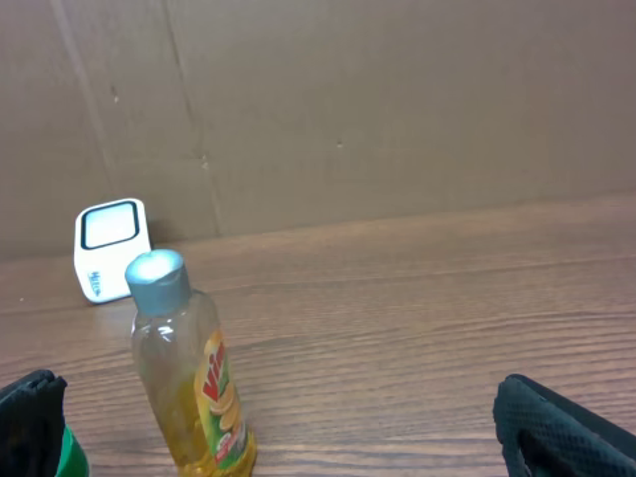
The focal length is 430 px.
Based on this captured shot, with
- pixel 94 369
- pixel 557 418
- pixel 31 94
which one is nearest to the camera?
pixel 557 418

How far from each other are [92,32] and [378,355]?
52.6 centimetres

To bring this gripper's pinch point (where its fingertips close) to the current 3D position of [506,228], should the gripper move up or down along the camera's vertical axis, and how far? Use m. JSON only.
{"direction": "up", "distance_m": 0.047}

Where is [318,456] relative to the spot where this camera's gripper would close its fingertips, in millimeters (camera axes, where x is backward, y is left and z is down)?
(-198, -6, 114)

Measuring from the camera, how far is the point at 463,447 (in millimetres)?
288

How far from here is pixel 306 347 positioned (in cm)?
39.5

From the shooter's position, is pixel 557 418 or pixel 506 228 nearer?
pixel 557 418

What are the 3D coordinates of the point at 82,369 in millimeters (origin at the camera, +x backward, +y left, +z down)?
(-403, 229, 127)

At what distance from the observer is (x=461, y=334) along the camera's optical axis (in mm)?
389

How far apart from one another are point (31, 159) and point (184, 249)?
0.876 ft

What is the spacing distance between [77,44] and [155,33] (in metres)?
0.107

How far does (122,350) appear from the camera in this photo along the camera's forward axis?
0.422 metres

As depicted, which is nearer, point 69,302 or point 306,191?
point 69,302

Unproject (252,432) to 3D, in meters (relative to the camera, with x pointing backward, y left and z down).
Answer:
(-0.316, 0.049, 0.144)

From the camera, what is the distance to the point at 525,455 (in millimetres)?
87

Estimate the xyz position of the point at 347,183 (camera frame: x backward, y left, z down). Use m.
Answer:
(-0.620, -0.042, -0.079)

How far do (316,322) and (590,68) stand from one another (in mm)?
465

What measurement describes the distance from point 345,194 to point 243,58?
23.0cm

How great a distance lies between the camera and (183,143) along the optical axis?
597mm

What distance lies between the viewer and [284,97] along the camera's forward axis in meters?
0.568

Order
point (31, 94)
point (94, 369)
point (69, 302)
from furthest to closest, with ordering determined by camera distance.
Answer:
1. point (31, 94)
2. point (69, 302)
3. point (94, 369)

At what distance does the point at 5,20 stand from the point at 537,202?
29.66 inches

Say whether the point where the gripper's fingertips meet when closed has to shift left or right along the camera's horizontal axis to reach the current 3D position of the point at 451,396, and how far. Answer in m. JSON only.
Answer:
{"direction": "right", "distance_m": 0.105}

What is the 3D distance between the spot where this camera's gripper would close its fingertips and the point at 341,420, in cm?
24.6

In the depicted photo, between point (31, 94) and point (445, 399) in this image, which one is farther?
point (31, 94)

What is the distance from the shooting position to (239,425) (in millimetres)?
268

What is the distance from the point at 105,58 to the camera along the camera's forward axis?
0.546m
